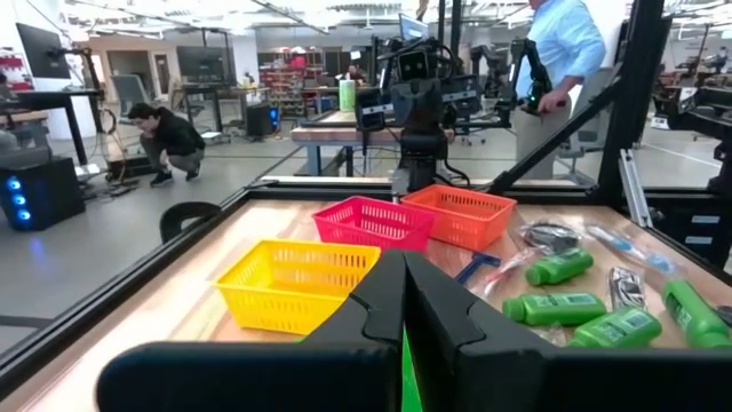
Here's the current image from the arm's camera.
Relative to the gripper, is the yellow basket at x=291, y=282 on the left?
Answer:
yes
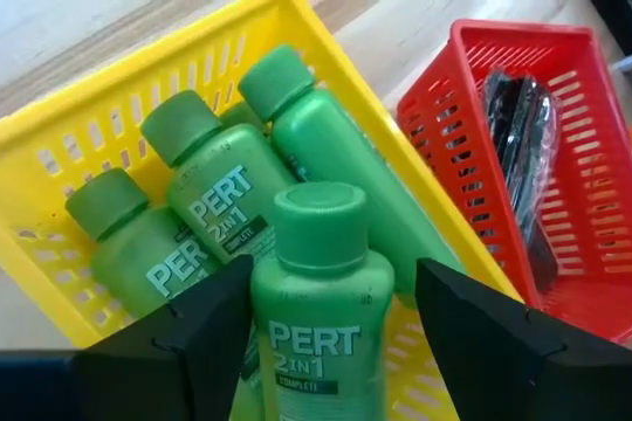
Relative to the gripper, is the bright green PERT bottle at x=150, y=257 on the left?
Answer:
yes
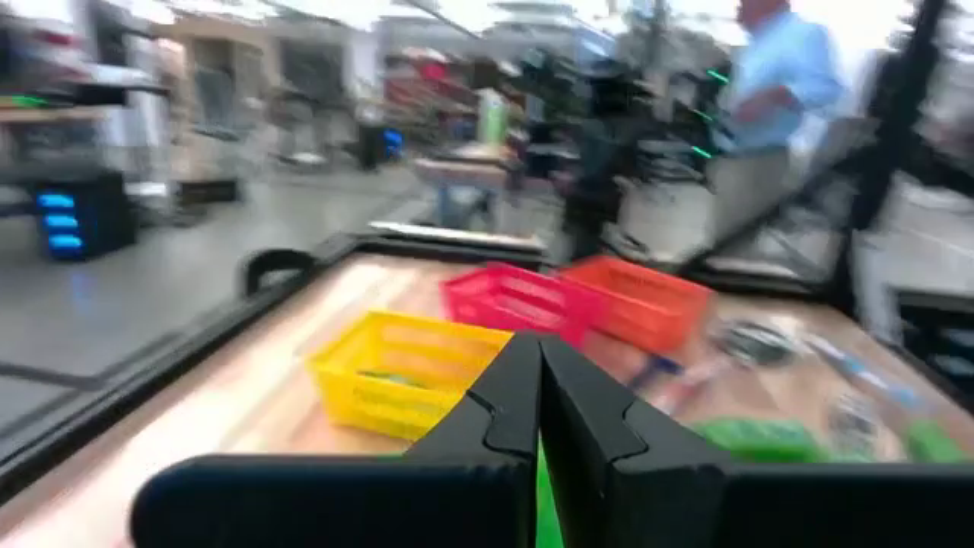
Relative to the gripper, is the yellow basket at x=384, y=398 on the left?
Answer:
yes
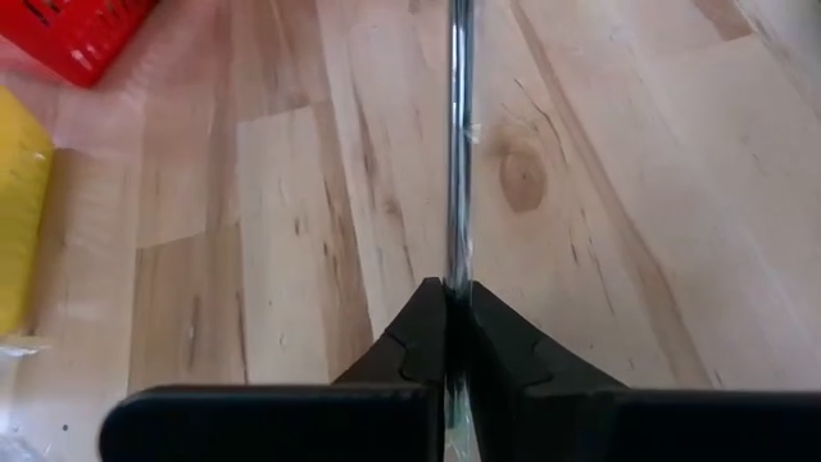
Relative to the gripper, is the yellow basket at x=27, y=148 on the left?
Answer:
yes
